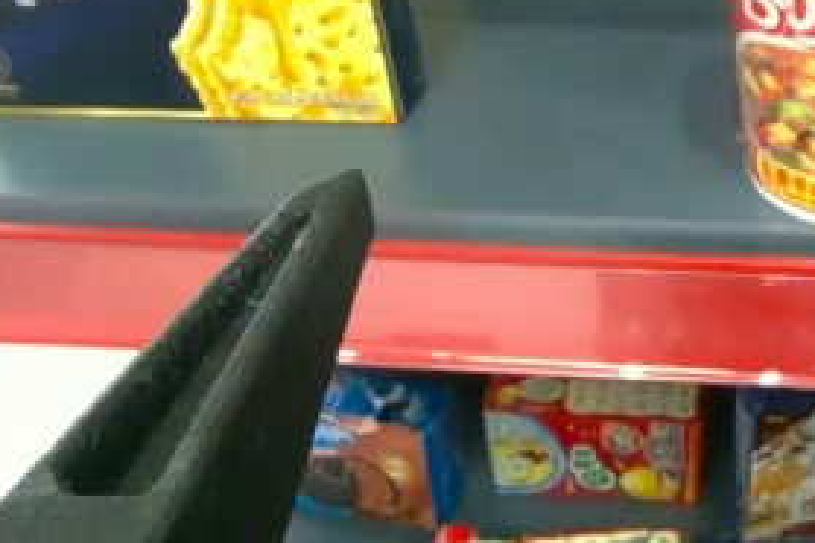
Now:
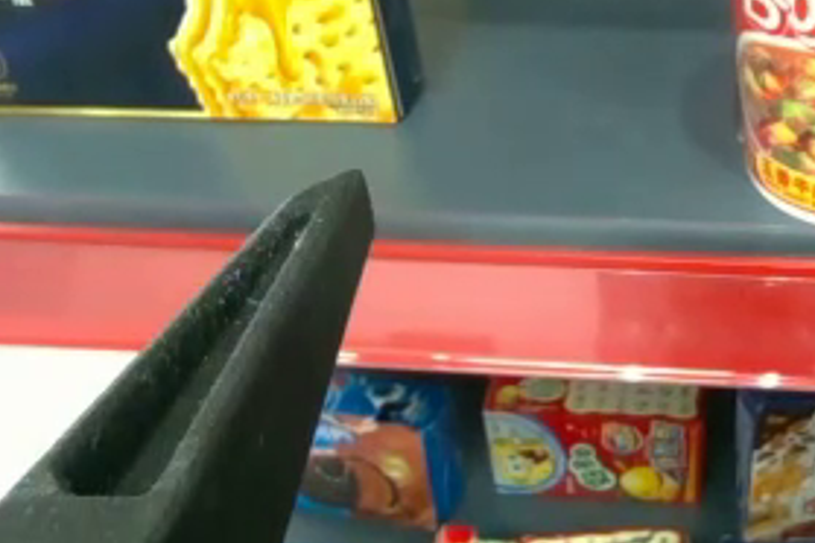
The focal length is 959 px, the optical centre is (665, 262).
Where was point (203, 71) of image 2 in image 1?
[205, 71]
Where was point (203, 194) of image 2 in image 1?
[204, 193]
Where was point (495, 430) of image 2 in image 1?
[495, 430]
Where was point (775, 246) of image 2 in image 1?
[774, 245]
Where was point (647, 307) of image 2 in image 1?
[646, 306]
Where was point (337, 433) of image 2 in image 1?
[338, 433]
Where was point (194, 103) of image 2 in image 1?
[196, 103]
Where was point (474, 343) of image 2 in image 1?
[475, 341]
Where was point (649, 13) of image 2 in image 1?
[649, 13]
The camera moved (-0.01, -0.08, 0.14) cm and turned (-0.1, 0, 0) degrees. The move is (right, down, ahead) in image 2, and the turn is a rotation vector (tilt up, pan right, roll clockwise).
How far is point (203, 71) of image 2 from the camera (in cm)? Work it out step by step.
Same point in image 1: (205, 71)
Lens distortion: small
Without the rotation = (205, 71) rotated by (0.1, 0, 0) degrees = (205, 69)
Parallax in x = 205 − 203 = 2 px, too small to triangulate
Estimated depth ≈ 31.6 cm
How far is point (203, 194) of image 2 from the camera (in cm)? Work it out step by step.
Same point in image 1: (204, 193)
Lens distortion: small
Without the rotation = (204, 193) rotated by (0.1, 0, 0) degrees = (204, 191)
Parallax in y = 191 − 194 = -3 px, too small to triangulate
Estimated depth ≈ 29.7 cm
